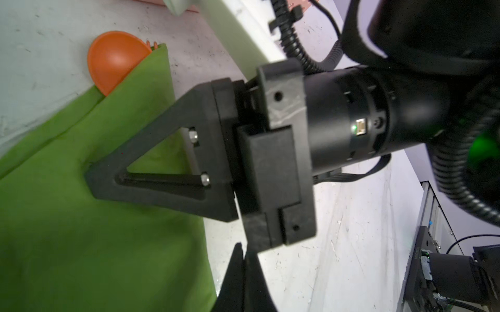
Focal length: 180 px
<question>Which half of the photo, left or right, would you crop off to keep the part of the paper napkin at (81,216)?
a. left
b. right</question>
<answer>b</answer>
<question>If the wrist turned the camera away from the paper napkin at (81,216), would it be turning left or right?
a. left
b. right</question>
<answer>b</answer>
